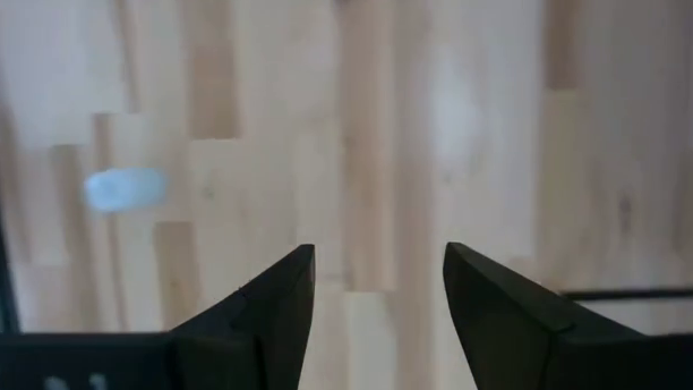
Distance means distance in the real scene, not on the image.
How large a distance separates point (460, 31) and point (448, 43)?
0.014 m

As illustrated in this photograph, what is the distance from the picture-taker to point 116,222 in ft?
1.123

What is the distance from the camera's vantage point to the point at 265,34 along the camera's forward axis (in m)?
0.317

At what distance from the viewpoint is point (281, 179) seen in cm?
33.4

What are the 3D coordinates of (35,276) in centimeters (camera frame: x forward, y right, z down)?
(35.0, -30.0, 7.8)

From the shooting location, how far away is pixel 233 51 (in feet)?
1.049

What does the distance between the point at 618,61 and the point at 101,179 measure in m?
0.433

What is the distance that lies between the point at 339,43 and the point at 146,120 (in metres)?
0.185

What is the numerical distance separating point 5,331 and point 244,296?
0.439 meters

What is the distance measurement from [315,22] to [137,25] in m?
0.156

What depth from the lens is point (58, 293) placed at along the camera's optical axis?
35.2 centimetres

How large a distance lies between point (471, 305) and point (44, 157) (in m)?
0.400

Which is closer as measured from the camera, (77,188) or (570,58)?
(570,58)

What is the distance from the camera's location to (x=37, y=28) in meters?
0.320

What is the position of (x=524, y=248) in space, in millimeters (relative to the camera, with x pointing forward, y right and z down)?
(337, 164, 49)

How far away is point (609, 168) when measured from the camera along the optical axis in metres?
0.326

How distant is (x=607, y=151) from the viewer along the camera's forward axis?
0.324 meters

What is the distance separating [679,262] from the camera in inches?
13.22

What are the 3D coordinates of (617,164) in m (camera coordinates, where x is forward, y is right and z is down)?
(0.325, 0.242, -0.027)

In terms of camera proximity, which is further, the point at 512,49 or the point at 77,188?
the point at 77,188
